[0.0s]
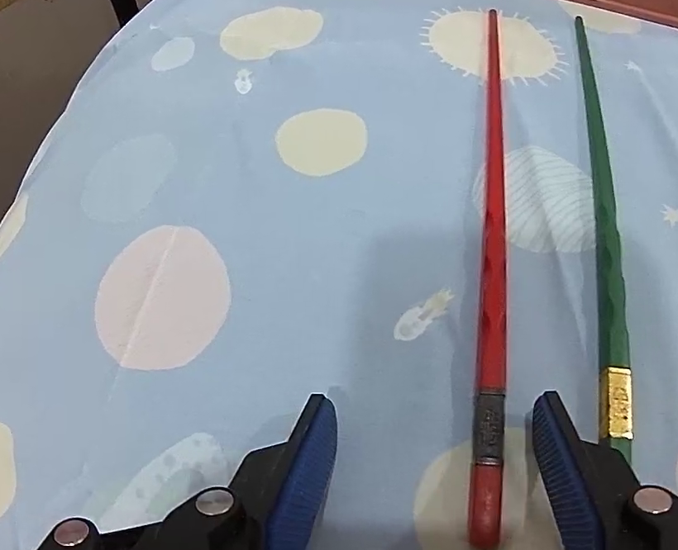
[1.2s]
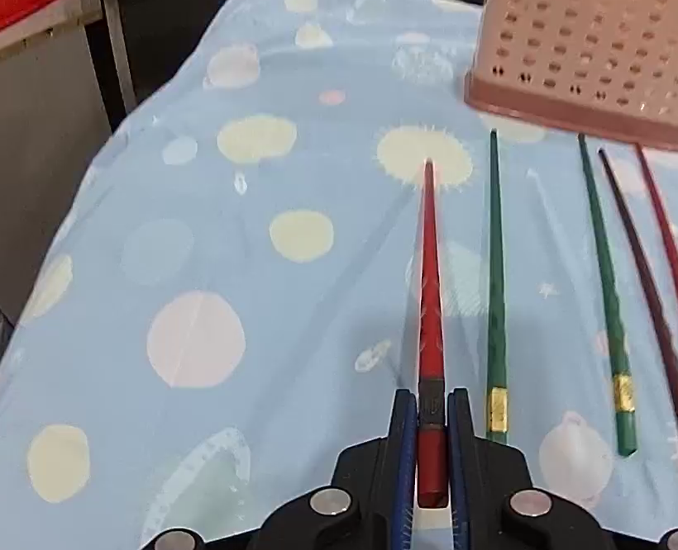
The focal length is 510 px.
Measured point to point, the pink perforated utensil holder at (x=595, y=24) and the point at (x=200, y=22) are 715 millimetres apart.
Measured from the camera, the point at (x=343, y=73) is 379 millimetres away.
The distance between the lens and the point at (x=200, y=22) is 792 millimetres.
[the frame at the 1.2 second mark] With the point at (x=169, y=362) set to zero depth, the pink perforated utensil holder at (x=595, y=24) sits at 62 millimetres.
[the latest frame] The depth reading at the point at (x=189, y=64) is 386 millimetres.
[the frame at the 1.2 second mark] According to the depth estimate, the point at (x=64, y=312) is 234 millimetres from the camera.
